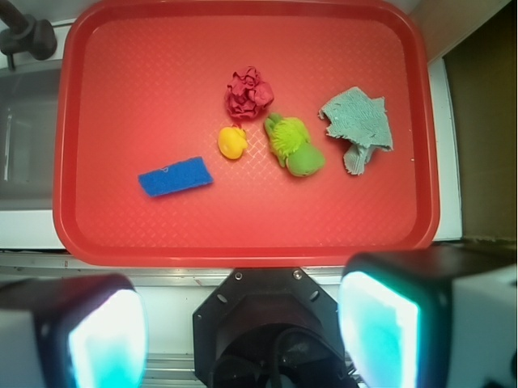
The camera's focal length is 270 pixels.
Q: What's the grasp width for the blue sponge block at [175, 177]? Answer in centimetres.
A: I'd say 2.8 centimetres.
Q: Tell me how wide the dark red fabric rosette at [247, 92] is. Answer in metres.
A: Somewhere near 0.051 metres.
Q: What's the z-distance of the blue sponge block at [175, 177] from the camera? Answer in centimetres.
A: That's 27.7 centimetres.
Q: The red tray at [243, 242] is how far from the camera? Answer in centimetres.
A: That's 28.9 centimetres.
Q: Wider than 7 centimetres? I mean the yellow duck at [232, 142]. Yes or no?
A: no
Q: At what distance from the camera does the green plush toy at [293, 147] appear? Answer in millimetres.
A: The green plush toy at [293, 147] sits about 266 millimetres away.
